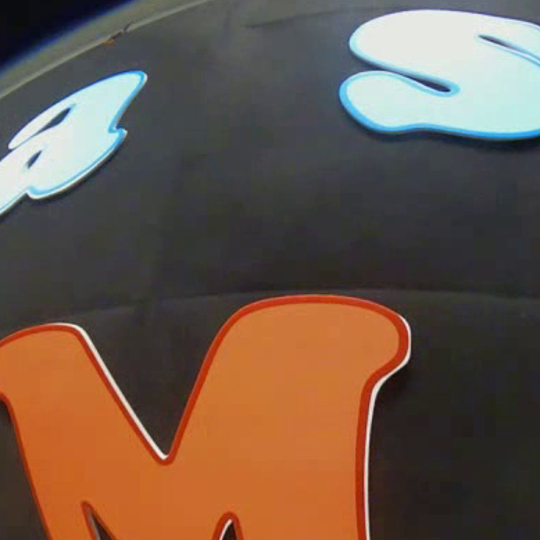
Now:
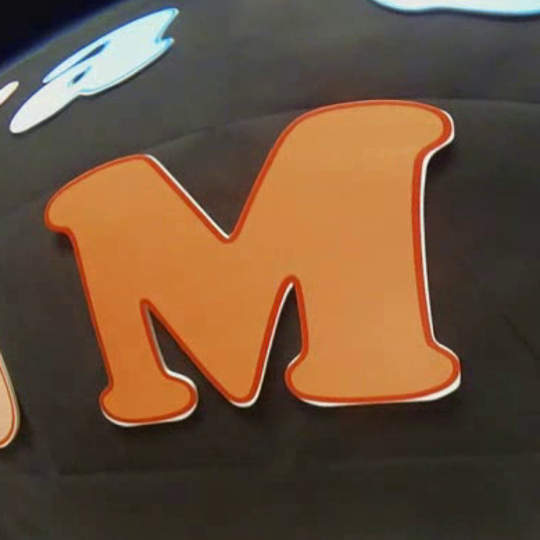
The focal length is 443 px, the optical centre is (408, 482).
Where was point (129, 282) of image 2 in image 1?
[69, 480]
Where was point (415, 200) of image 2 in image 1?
[360, 440]
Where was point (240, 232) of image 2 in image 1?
[177, 453]
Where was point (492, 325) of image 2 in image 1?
out of view
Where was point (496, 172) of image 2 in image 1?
[456, 405]
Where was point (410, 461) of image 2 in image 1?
out of view
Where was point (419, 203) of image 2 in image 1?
[365, 443]
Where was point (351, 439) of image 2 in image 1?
out of view
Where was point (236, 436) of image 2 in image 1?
out of view
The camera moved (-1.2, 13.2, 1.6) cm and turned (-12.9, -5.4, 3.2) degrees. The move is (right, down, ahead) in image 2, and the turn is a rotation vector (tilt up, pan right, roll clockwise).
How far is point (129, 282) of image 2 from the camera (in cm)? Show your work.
Match in image 1: (69, 480)
Lens distortion: too large to triangulate
Depth: about 27.2 cm
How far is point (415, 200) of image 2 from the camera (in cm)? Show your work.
Match in image 1: (360, 440)
Lens distortion: too large to triangulate
Depth: about 25.2 cm
